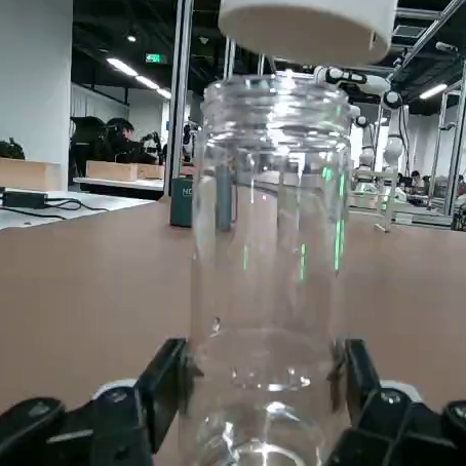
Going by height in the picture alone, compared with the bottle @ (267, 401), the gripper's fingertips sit higher.
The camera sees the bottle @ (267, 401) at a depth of 5 inches.
